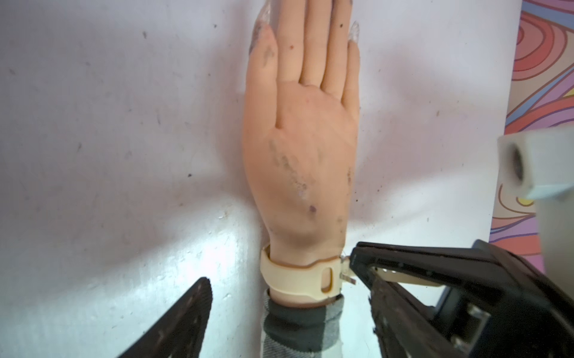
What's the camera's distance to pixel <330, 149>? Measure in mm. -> 124
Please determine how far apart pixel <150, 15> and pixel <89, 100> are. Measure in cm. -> 4.6
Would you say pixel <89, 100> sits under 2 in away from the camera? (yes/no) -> no
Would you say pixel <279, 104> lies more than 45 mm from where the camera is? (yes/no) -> yes
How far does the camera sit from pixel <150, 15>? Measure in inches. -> 3.7
